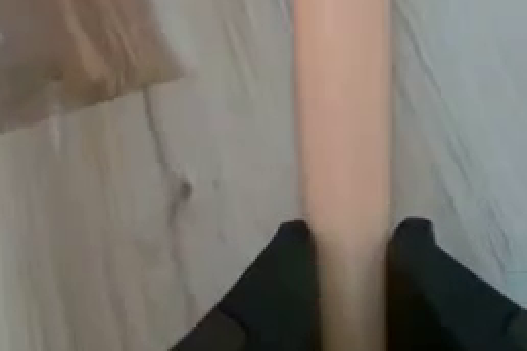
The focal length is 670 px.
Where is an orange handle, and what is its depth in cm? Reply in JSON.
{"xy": [340, 78], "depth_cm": 10.6}
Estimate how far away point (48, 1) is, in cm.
12.0
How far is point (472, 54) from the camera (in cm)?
11.0
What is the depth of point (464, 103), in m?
0.107
